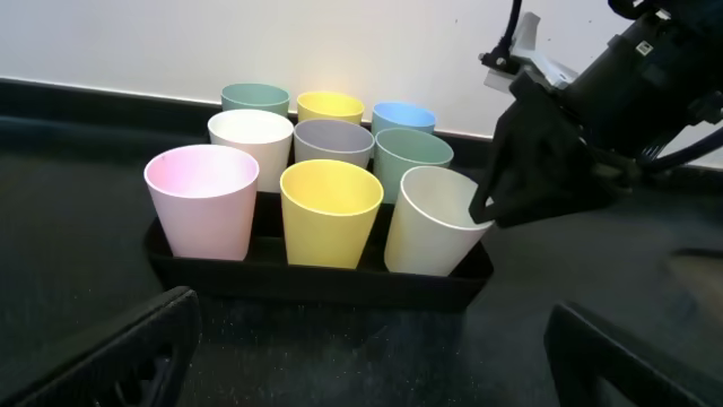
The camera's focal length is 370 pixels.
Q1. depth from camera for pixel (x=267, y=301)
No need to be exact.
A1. I'd say 28 centimeters.

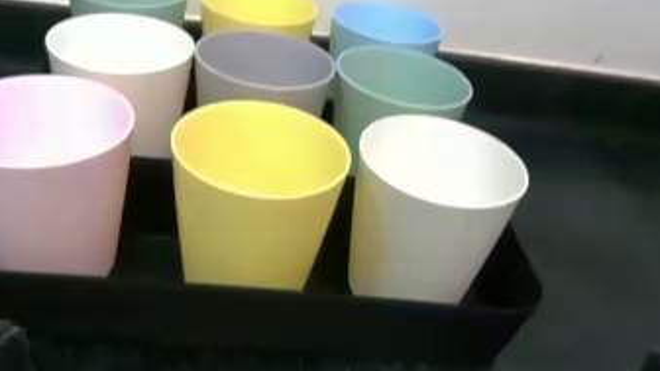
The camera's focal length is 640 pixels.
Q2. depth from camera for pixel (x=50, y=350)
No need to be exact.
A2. I'd say 27 centimeters.

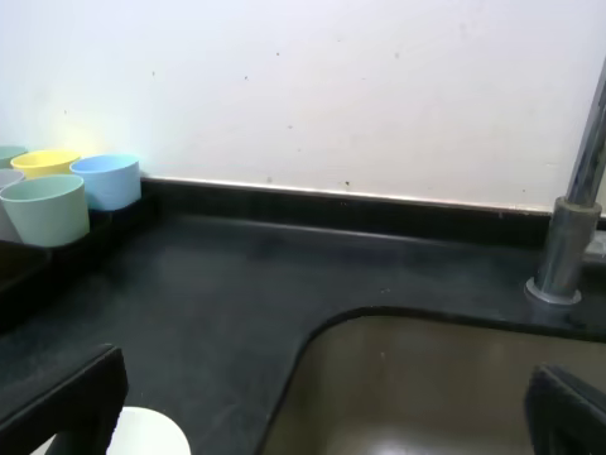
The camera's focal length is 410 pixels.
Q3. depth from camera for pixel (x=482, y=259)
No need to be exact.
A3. I'd say 45 centimeters.

